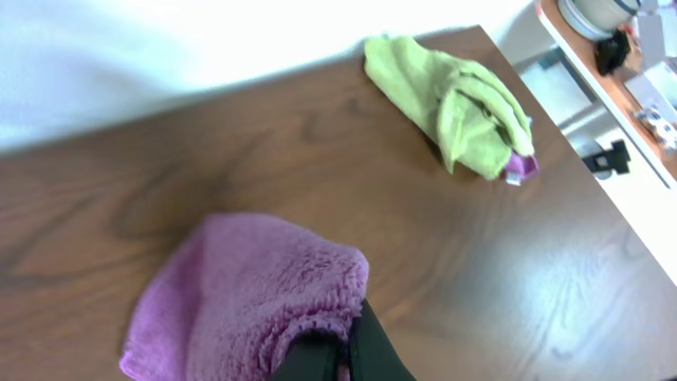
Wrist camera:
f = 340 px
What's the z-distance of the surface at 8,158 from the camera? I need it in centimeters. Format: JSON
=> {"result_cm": 31.3}
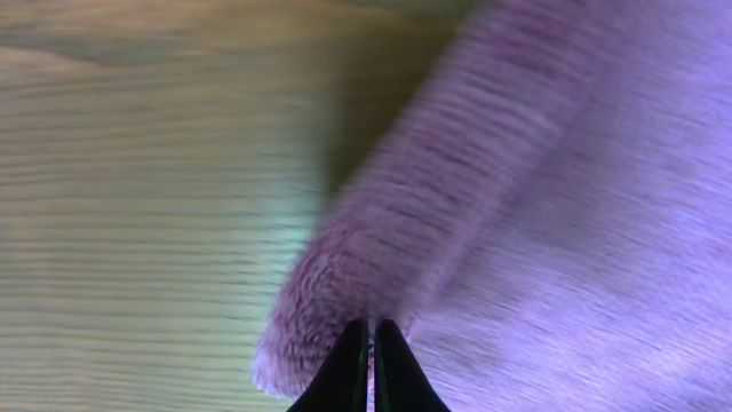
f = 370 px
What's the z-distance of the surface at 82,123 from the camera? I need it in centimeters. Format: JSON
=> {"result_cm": 10.5}
